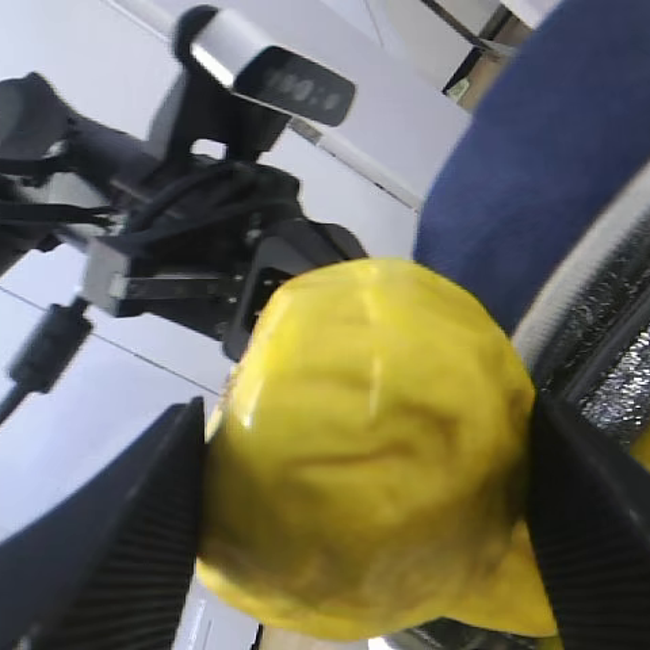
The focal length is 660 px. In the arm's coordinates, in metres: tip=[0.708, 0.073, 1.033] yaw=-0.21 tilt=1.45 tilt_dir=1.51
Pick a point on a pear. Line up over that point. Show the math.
Pear: at (370, 542)
Going straight down, the gripper lands at: (366, 439)
Gap right in the image ≈ 0.002 m
Gap up in the image ≈ -0.023 m
Image right, in the arm's axes = (cos(yaw), sin(yaw)) = (cos(-0.21), sin(-0.21)) = (0.978, -0.208)
Image up, in the arm's axes = (-sin(yaw), cos(yaw)) = (0.208, 0.978)
Move = gap right × image right + gap up × image up = 0.002 × (0.978, -0.208) + (-0.023) × (0.208, 0.978) = (-0.003, -0.023) m
Target = tip + move = (0.708, 0.073) + (-0.003, -0.023) = (0.705, 0.050) m
Distance to move = √((-0.003)² + (-0.023)²) = 0.023 m
Already lined up (within 0.02 m)? 0.023 ≥ 0.02, so no
